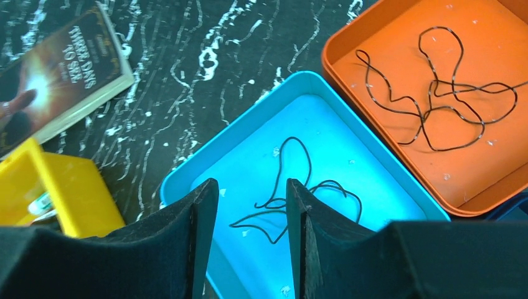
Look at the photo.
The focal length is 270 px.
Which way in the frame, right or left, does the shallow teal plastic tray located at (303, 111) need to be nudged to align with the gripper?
left
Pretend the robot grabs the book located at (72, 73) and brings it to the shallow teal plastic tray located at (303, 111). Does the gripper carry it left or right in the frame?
right
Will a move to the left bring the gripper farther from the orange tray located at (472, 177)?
yep
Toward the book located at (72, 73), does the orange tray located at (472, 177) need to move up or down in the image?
up
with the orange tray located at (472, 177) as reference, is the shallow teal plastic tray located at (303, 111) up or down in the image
up
